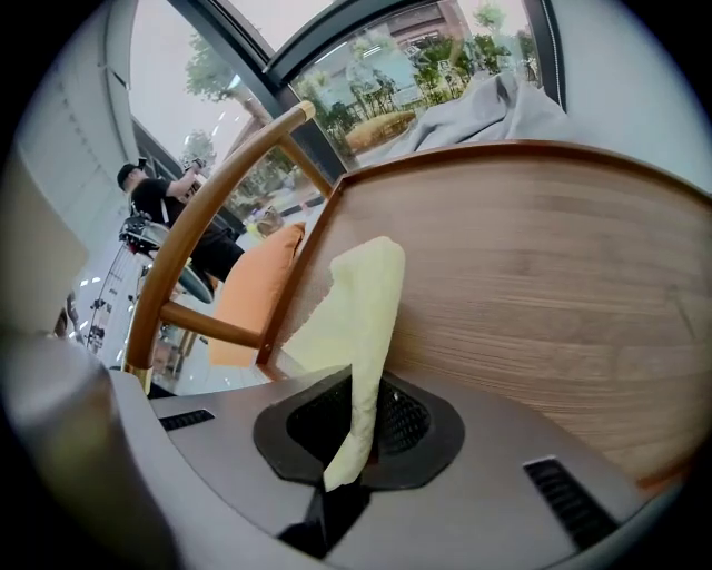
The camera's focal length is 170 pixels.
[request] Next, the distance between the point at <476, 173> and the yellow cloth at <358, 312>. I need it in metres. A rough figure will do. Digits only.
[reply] 0.18
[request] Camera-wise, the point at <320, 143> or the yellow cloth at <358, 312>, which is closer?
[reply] yellow cloth at <358, 312>
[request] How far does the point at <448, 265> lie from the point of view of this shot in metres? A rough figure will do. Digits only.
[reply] 0.11
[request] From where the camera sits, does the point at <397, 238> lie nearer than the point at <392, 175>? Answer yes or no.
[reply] yes
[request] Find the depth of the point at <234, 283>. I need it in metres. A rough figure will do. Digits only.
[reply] 0.52
